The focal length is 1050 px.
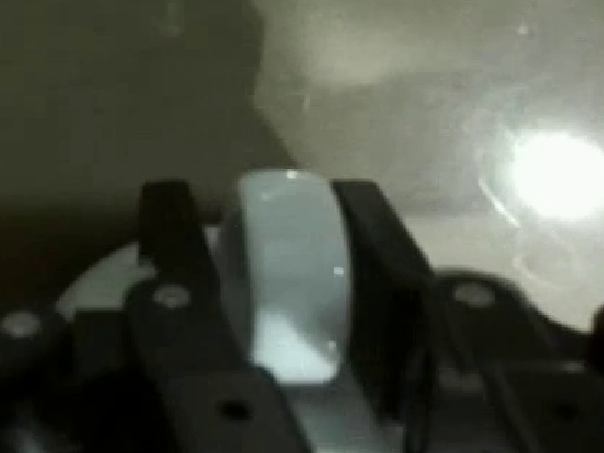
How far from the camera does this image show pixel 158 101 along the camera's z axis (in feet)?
0.626

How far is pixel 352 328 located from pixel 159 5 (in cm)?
7.0

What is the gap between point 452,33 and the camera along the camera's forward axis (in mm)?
193

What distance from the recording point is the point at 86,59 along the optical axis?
7.25 inches

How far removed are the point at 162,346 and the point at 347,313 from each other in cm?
3.8

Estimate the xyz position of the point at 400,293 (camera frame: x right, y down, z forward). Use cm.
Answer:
(1.1, 0.8, 13.4)

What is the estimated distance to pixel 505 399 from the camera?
0.104m

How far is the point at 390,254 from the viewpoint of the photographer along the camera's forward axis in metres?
0.141

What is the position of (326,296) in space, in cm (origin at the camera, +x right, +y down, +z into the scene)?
(0.3, 0.9, 14.4)

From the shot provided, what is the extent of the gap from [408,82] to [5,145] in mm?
75

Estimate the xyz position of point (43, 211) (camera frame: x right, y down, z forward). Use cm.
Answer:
(-5.0, -0.3, 19.9)

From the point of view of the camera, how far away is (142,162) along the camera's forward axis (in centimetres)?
19.7

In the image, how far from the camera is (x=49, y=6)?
0.583 ft

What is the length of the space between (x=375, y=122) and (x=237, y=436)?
115 millimetres

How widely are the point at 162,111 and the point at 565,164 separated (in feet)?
0.250

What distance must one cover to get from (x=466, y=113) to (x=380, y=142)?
0.053ft

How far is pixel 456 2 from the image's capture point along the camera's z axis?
0.190 metres

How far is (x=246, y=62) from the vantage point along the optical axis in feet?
0.622
